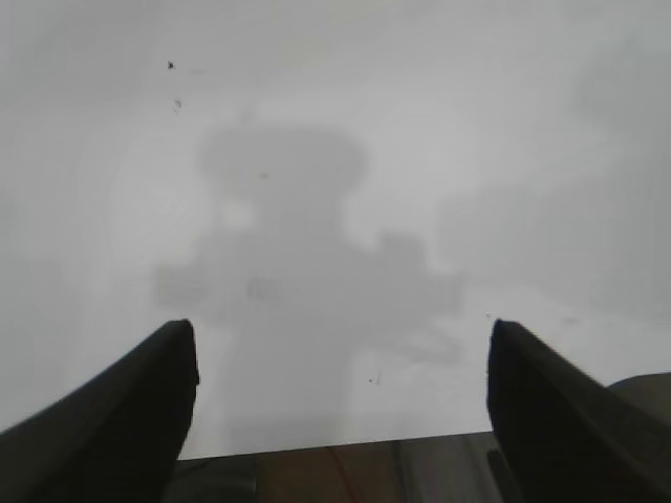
Measured in 3D, the distance from the surface at (x=432, y=62) to the surface at (x=569, y=354) is 17 cm.
The distance of the surface at (x=230, y=208) from the surface at (x=545, y=192) is about 17 cm.
From where the picture was taken, the surface at (x=107, y=264) is about 31 cm away.
Straight-line distance, the surface at (x=107, y=264) to the surface at (x=430, y=241): 18 cm.
The camera sees the surface at (x=545, y=192) at a depth of 29 cm.
The estimated depth of the surface at (x=432, y=62) from the camera is 28 cm.
